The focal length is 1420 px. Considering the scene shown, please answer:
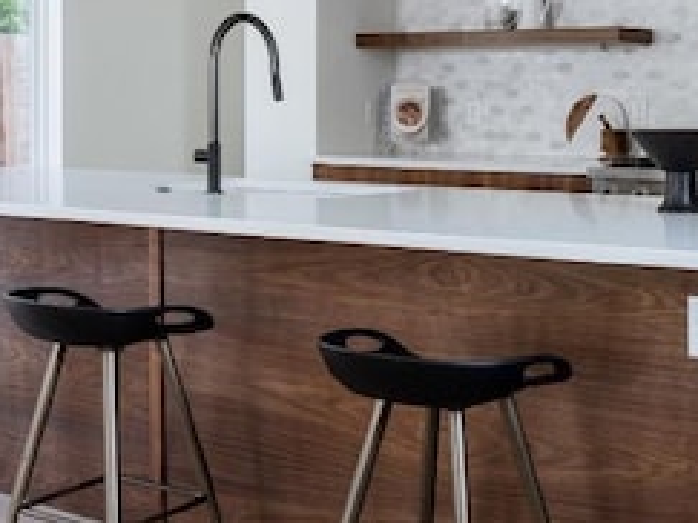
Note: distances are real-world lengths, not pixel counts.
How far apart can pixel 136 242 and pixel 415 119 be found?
8.91 feet

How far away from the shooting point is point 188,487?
11.3 feet

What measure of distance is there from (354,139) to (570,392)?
3365mm

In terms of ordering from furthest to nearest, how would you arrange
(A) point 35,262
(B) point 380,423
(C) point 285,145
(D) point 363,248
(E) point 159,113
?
(E) point 159,113 > (C) point 285,145 > (A) point 35,262 > (D) point 363,248 > (B) point 380,423

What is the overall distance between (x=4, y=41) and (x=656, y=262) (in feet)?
15.2

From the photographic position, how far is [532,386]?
2700mm

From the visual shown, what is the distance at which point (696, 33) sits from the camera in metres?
5.37

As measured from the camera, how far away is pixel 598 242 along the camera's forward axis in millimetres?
2514

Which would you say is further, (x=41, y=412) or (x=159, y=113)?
(x=159, y=113)

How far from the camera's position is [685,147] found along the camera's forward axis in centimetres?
291

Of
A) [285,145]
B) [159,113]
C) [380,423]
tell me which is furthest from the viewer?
[159,113]

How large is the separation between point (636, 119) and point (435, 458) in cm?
308

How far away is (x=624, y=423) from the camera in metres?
2.75

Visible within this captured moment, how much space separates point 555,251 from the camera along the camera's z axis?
8.29 ft

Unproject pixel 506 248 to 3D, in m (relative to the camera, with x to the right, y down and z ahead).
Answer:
(0.29, -0.02, 2.59)

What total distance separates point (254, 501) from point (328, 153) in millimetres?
2752

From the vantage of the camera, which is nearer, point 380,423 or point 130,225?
point 380,423

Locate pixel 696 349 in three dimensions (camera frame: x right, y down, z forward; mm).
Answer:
(642, 160, 2640)

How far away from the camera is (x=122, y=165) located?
6.86 meters

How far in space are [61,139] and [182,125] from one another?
2.59 ft

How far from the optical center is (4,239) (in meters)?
3.85

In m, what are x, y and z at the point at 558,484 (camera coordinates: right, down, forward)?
(0.42, 0.44, 2.86)

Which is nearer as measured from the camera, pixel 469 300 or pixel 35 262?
pixel 469 300
